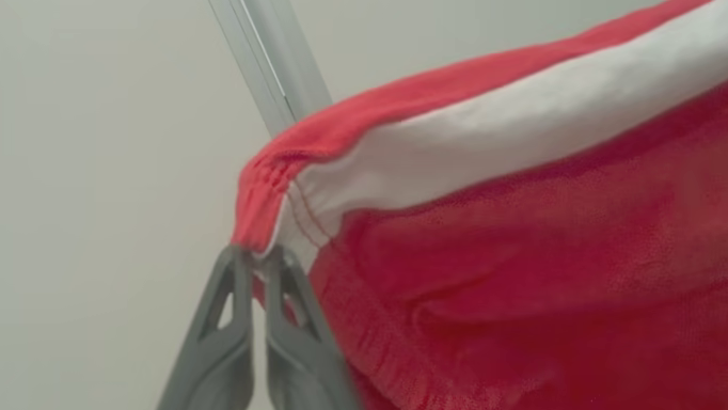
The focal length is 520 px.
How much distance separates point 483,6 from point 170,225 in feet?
1.325

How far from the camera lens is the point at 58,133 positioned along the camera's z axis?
1.256ft

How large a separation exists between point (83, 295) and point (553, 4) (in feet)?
1.884

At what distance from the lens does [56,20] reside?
1.266 feet

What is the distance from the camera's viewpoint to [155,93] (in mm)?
423

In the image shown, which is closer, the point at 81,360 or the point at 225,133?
the point at 81,360

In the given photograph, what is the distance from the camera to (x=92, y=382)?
38.5 centimetres

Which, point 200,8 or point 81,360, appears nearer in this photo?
point 81,360

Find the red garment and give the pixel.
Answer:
(596, 295)

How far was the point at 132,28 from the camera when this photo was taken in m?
0.416

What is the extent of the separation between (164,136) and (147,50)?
74 mm

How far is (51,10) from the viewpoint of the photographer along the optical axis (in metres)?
0.385

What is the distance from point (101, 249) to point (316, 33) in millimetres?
278

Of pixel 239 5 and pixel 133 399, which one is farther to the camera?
pixel 239 5

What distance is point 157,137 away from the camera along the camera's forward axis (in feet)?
1.382

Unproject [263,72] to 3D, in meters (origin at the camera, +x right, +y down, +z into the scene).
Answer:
(-0.090, -0.120, 0.469)

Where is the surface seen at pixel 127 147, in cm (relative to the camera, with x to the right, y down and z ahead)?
(-19.4, -4.8, 40.8)

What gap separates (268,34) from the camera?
0.474 m
